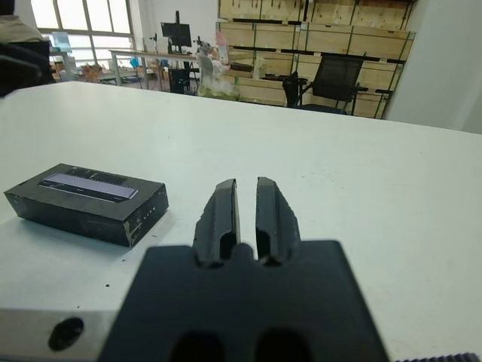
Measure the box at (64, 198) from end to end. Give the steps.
Physical span ≈ 12.2 cm
Edges: (12, 188), (160, 218)
Span in the image = √((160 − 12)² + (218 − 188)²) = 151 px
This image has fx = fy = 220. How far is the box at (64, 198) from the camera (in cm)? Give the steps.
Distance from the camera = focal length × physical span ÷ span in the image = 220 × 12.2 ÷ 151 = 17.8 cm
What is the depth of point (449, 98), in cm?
209.3
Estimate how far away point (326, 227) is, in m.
0.207
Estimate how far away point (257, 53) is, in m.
2.795
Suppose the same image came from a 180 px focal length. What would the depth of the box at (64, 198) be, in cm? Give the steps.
Distance from the camera = focal length × physical span ÷ span in the image = 180 × 12.2 ÷ 151 = 14.5 cm
